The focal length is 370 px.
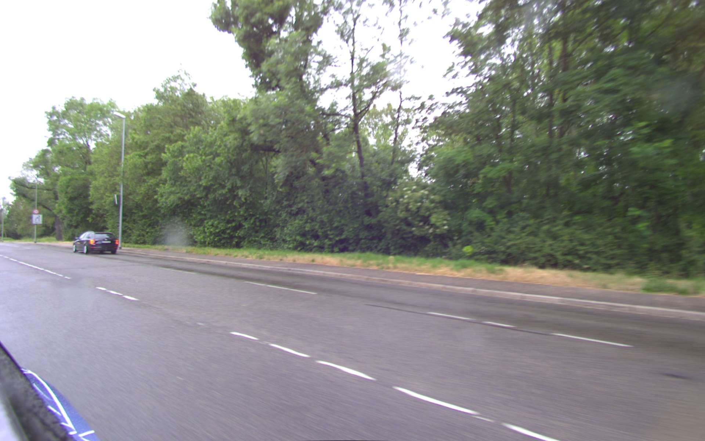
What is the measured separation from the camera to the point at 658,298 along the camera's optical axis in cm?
823

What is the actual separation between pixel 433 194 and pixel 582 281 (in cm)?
683

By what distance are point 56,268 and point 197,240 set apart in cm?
1043

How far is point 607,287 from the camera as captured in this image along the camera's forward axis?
9447 mm

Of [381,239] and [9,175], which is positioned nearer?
[381,239]

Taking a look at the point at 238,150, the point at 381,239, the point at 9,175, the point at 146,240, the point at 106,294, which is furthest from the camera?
the point at 9,175

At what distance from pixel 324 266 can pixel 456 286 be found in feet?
22.4

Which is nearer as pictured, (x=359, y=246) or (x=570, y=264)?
(x=570, y=264)

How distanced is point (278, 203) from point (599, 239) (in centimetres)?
1581

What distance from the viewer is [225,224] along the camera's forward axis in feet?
79.3

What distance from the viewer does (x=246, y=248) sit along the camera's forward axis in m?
23.5

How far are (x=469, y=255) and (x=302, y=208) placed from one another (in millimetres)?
10409

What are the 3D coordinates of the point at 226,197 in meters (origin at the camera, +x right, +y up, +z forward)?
(-7.36, 1.32, 22.41)

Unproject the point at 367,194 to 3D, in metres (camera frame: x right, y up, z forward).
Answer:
(0.96, 1.18, 17.65)

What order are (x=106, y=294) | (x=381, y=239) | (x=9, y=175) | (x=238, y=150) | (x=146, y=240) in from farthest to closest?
(x=9, y=175), (x=146, y=240), (x=238, y=150), (x=381, y=239), (x=106, y=294)

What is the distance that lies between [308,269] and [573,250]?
31.5ft

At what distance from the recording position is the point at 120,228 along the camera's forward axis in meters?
35.5

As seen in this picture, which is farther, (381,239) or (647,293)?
(381,239)

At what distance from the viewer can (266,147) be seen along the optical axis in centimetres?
2191

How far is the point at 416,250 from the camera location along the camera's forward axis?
53.9 ft

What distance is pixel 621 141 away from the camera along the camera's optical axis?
987cm

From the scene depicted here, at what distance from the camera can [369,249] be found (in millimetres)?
17805

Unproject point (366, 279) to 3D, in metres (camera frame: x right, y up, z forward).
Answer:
(0.62, -1.90, 11.88)
